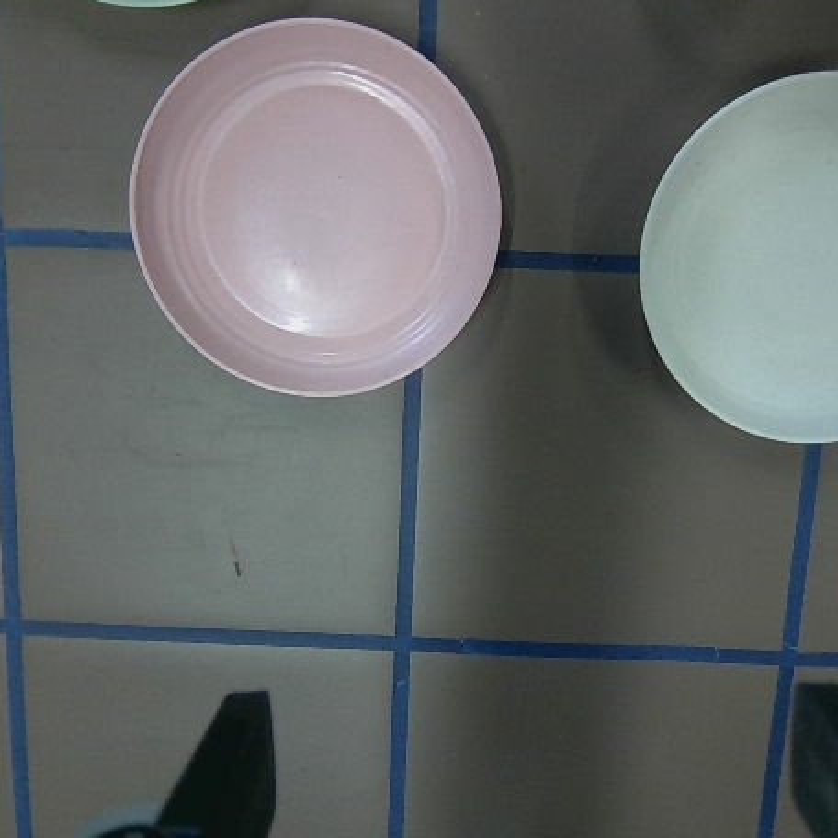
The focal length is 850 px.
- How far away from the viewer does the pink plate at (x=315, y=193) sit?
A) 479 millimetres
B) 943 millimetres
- A) 479 millimetres
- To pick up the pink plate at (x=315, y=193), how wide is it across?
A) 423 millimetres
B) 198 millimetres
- B) 198 millimetres
